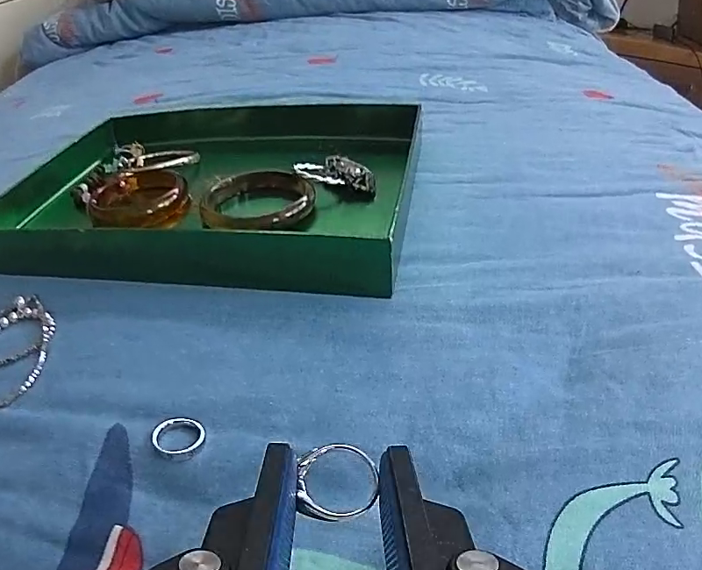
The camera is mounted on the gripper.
<question>Let me know the depth of point 688,370.</question>
<answer>Approximately 210mm.</answer>
<question>What's the depth to point 132,217?</question>
<answer>Approximately 340mm.</answer>
<question>Tell me the distance from the viewpoint to point 222,71.</question>
<answer>Approximately 742mm.</answer>
<question>Which of these is closer to the viewer: point 630,371 or point 242,131?</question>
<answer>Point 630,371.</answer>
<question>Can you tell if point 593,235 is more than 400mm away from the camera? Write 1 for yes and 0 for no.</question>
<answer>0</answer>
